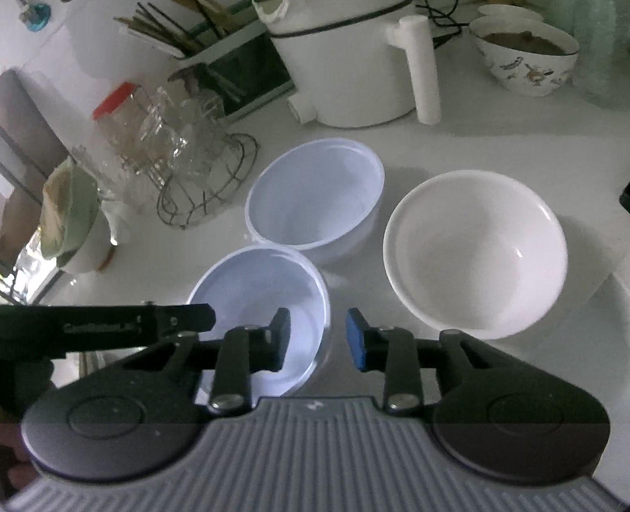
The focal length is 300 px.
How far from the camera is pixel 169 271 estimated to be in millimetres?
312

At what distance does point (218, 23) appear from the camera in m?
0.303

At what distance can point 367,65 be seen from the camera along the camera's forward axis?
0.242 m

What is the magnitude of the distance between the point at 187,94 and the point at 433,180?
0.338 m

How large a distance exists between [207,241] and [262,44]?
1.021 ft

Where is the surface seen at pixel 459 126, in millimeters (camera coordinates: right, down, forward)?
(154, -136, 269)

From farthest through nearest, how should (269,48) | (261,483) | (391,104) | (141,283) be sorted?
(269,48)
(141,283)
(391,104)
(261,483)

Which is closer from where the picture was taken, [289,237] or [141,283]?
[289,237]

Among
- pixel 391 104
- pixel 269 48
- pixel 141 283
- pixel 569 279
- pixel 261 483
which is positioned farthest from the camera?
pixel 269 48

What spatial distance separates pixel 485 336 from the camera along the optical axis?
5.27 inches

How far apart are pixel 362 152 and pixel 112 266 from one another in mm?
379

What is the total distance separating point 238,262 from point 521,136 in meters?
0.300

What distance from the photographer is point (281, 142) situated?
0.356m

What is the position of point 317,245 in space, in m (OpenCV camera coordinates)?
(0.002, -0.007, 0.199)

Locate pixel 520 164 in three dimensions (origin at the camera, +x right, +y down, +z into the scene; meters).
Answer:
(0.193, -0.083, 0.221)

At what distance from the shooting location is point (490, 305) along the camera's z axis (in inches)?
7.04

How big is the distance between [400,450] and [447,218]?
0.186m

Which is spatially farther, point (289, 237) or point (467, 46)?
point (467, 46)

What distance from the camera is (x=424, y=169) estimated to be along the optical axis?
258 millimetres

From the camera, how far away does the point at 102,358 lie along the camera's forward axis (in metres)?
0.246

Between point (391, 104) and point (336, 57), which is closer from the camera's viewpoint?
point (336, 57)

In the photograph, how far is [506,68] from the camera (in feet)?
0.753
